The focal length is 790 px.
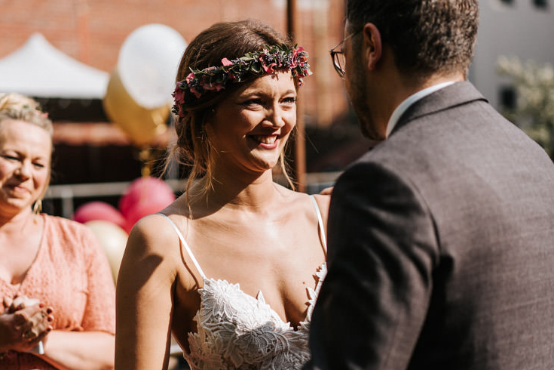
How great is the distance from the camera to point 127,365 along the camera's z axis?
2.00 metres

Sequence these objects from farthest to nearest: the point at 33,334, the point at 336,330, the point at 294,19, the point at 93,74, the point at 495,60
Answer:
the point at 495,60, the point at 93,74, the point at 294,19, the point at 33,334, the point at 336,330

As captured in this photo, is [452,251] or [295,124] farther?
[295,124]

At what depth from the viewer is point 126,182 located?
18.5m

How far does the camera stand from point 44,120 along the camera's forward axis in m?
3.11

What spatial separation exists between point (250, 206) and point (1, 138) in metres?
1.19

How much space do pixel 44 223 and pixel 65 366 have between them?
24.2 inches

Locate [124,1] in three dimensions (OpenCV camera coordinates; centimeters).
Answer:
(-362, -435, 1883)

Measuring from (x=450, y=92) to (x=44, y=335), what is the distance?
167cm

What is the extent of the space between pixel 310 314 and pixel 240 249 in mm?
266

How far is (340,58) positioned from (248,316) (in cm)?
71

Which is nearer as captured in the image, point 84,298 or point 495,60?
point 84,298

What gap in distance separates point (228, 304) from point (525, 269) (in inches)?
32.5

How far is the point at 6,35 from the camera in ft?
55.6

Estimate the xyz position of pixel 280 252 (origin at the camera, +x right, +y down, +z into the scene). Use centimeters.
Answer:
(1, 19, 225)

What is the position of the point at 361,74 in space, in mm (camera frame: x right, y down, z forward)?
(178, -232, 1663)

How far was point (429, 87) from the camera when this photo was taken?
162cm

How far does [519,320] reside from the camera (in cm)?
151

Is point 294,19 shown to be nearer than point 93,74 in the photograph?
Yes

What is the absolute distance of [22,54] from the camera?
14.2m

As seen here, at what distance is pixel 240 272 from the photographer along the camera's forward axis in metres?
2.16

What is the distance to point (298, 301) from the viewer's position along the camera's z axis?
86.3 inches

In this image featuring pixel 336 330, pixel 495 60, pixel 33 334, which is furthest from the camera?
pixel 495 60
